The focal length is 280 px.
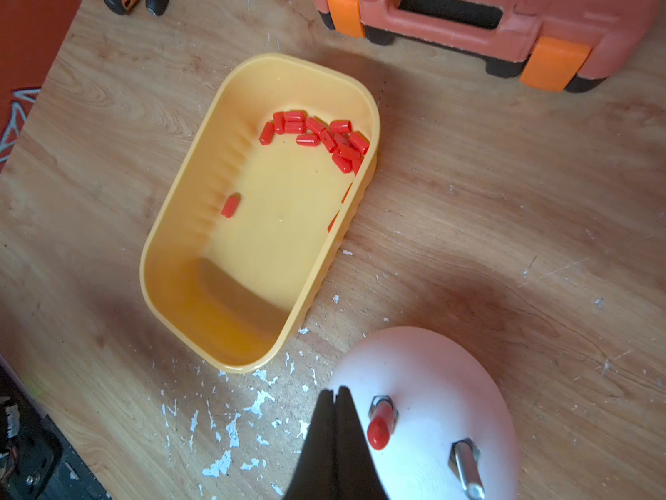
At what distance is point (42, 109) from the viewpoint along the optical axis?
45.5cm

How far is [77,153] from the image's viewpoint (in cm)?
41.7

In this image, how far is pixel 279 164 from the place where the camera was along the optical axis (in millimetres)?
309

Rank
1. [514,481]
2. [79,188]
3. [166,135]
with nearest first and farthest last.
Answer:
[514,481] → [166,135] → [79,188]

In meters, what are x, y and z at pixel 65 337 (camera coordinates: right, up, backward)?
(-0.356, -0.109, -0.378)

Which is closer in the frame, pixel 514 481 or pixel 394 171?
pixel 514 481

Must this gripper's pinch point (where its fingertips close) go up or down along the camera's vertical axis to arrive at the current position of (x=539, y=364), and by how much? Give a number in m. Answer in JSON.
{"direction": "down", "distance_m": 0.036}

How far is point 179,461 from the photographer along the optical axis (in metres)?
0.306

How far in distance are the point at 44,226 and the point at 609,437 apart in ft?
2.249

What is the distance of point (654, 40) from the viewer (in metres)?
0.223

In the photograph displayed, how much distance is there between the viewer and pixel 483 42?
0.221m

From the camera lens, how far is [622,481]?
0.201m

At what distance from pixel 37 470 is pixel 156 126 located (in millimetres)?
430

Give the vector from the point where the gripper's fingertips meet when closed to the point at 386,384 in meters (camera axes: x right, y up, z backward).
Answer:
(0.026, -0.017, -0.051)

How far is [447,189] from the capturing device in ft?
0.842

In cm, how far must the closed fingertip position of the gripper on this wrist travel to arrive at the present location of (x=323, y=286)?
18.6

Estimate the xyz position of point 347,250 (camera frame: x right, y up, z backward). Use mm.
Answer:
(15, 0, -277)

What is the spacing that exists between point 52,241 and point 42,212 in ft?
0.178

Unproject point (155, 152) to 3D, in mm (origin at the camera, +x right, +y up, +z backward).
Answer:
(-235, 121, -370)

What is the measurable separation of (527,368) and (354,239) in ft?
0.573

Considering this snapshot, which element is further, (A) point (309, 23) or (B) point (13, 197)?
(B) point (13, 197)

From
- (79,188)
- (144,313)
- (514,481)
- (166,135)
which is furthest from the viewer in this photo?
(79,188)

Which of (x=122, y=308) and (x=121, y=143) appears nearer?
(x=122, y=308)

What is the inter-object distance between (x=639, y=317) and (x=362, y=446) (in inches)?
10.26

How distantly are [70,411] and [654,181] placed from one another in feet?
2.114

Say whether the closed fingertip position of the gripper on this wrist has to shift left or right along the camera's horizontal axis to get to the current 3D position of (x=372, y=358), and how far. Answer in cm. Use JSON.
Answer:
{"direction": "right", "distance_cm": 2.1}

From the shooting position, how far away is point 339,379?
0.171 m
